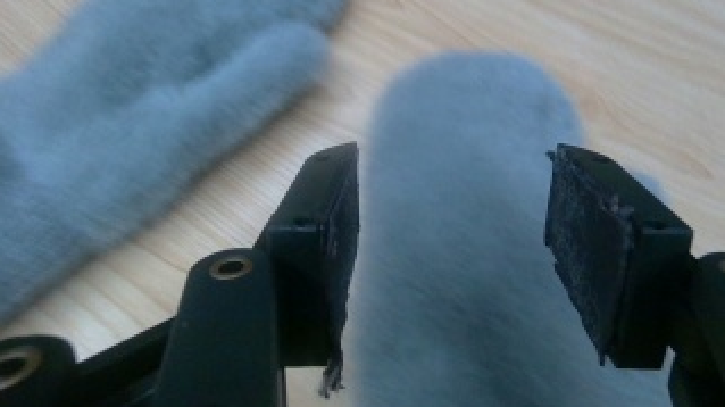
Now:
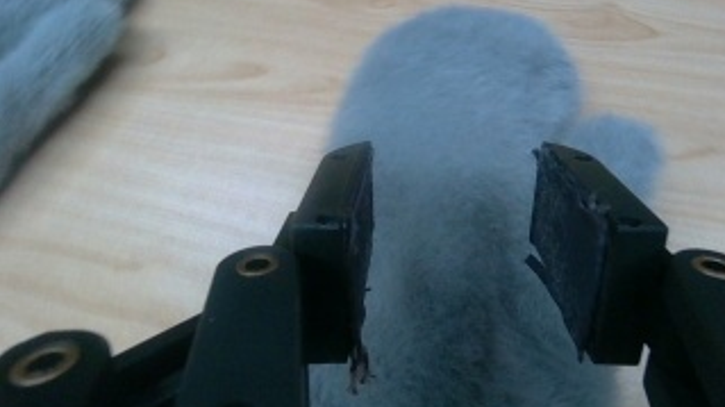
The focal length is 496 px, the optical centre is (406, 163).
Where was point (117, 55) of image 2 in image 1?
[306, 80]
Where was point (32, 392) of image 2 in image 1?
on the gripper
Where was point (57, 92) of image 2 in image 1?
[254, 119]
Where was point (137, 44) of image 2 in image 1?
[330, 75]
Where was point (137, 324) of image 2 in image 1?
hidden
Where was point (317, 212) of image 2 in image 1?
on the gripper
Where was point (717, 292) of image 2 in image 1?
on the gripper
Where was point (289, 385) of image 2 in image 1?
on the gripper
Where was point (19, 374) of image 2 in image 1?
on the gripper
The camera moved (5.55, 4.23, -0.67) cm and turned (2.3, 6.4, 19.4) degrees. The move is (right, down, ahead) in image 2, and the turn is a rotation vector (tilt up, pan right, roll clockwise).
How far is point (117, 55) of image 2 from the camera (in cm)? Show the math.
Same point in image 1: (306, 80)
Lens distortion: small
With the camera's turn undone = (306, 80) rotated by (-2.3, -6.4, -19.4) degrees = (229, 146)
Shift in x = 229 - 117 = 112 px
Pixels from centre = 229 - 406 = -177 px
Depth = (focal length · move right - pixels from centre · move ahead) / shift = (496 · 5.55 - (-177) · (-0.67)) / 112 = (2752.8 - 118.59) / 112 = 2634.21 / 112 = 23.5 cm
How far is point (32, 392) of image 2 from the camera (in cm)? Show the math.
Same point in image 1: it moves with the camera, so can't triangulate
Depth by eye ≈ 5.0 cm
